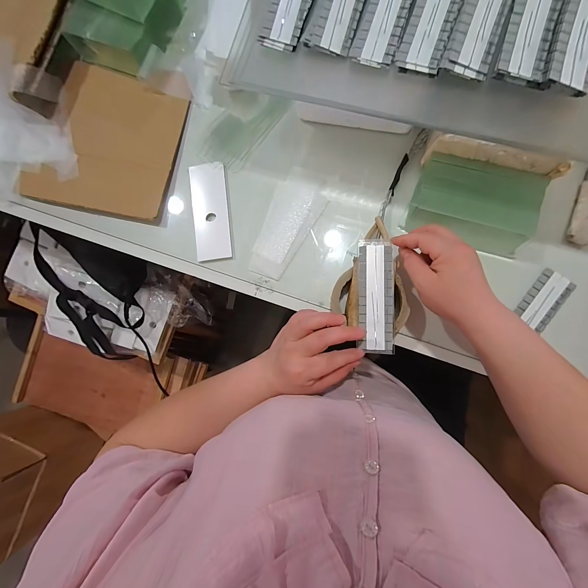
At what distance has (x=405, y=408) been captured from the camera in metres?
0.368

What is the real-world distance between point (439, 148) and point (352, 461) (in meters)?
0.363

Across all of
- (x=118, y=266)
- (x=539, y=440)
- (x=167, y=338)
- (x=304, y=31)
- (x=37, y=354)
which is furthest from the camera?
(x=37, y=354)

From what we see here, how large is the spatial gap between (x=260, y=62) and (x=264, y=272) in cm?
24.2

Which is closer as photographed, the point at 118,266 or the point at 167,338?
the point at 118,266

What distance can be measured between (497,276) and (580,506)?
0.245m

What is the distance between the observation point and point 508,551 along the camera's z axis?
191 mm

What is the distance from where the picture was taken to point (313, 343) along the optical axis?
0.979 ft

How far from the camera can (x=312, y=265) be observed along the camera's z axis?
39.1 cm

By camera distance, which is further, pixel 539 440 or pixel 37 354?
pixel 37 354

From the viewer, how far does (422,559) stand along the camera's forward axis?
18.8 cm

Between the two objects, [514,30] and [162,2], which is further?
[162,2]

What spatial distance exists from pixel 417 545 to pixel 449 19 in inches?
18.31

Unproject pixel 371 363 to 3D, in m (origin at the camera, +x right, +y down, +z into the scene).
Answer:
(0.141, 0.126, 0.500)

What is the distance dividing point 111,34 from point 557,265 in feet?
2.297

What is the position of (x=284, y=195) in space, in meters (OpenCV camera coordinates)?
(-0.013, -0.144, 0.403)

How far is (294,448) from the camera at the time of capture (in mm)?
250

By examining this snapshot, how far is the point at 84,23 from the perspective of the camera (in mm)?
423

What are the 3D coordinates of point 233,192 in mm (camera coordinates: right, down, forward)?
(-91, -154, 417)

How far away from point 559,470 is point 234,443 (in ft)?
0.980

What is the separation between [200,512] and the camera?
210mm

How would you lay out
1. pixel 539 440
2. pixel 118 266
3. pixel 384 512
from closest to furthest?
pixel 384 512 < pixel 539 440 < pixel 118 266

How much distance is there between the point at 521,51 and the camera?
26.0 centimetres
